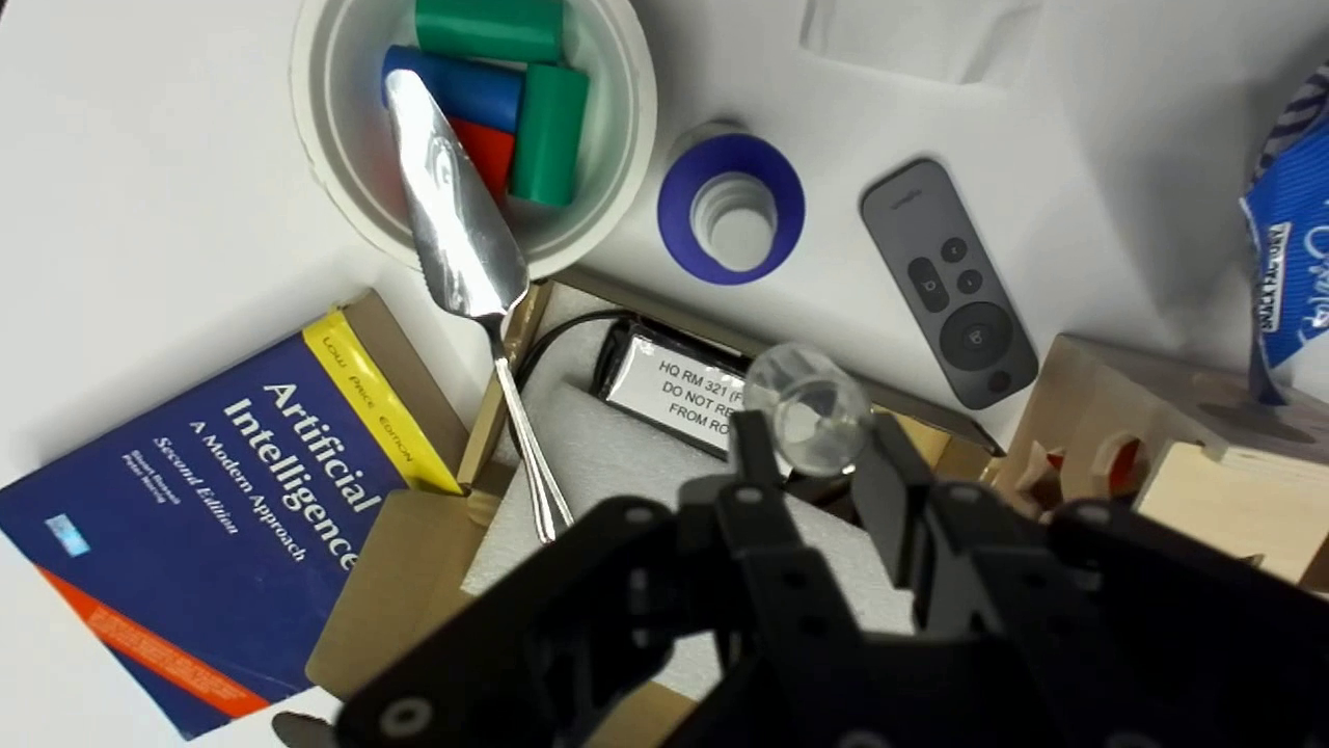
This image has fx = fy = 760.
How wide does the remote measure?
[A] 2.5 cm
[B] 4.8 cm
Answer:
B
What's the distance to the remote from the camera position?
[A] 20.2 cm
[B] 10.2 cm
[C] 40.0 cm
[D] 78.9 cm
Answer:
C
